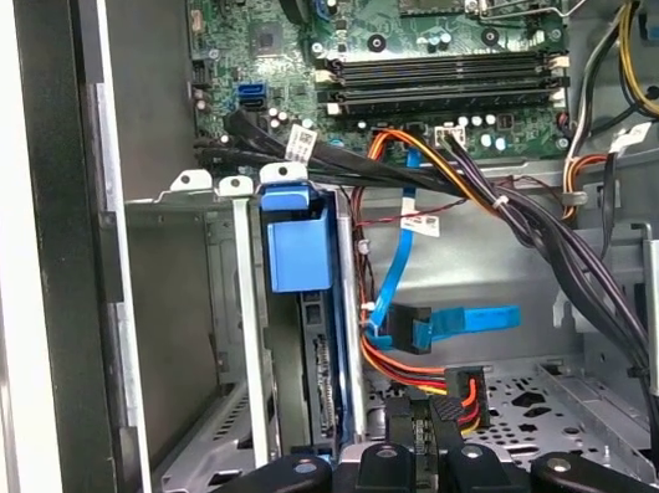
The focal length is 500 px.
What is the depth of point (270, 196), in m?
0.177
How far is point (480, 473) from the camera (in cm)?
10.5
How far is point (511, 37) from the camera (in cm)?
32.3
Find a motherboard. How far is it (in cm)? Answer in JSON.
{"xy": [346, 34], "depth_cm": 31.9}
